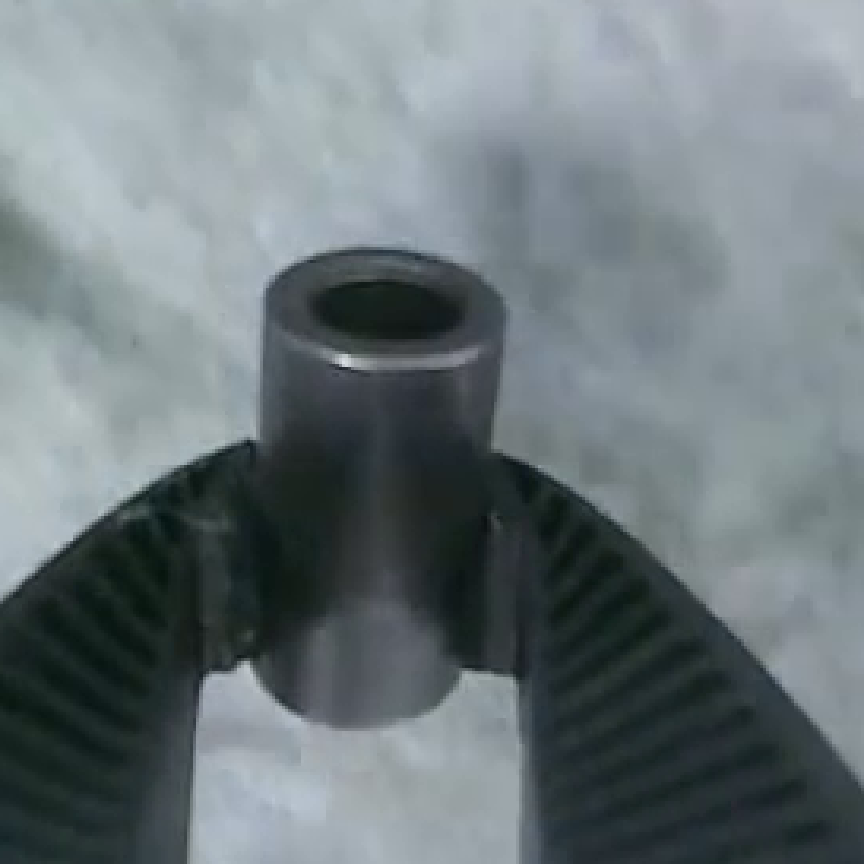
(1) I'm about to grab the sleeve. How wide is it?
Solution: Close to 0.019 meters.
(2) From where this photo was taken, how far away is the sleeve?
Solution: Looks like 0.106 meters.
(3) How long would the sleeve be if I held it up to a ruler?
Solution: Around 0.040 meters, longest side.
